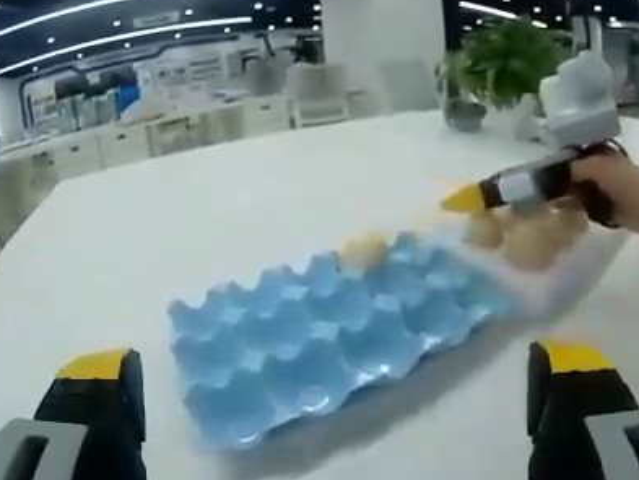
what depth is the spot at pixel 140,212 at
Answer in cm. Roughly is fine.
About 55 cm.
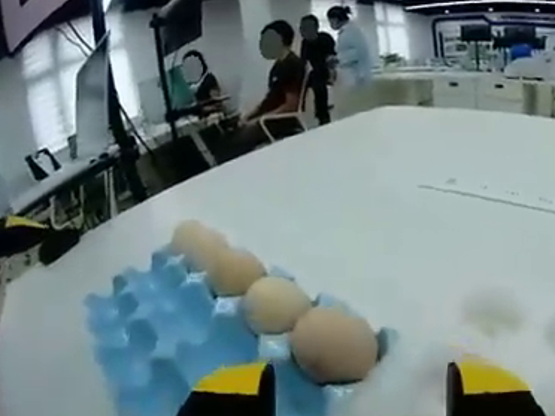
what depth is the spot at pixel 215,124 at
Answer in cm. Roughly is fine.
About 225 cm.
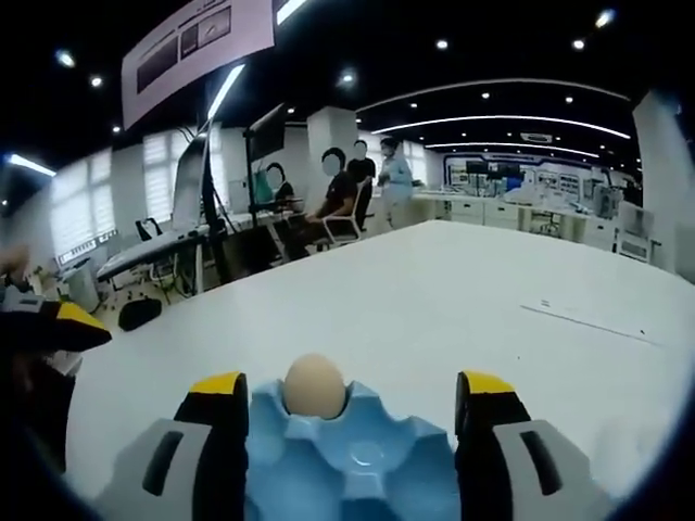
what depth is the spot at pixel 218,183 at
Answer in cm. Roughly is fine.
About 360 cm.
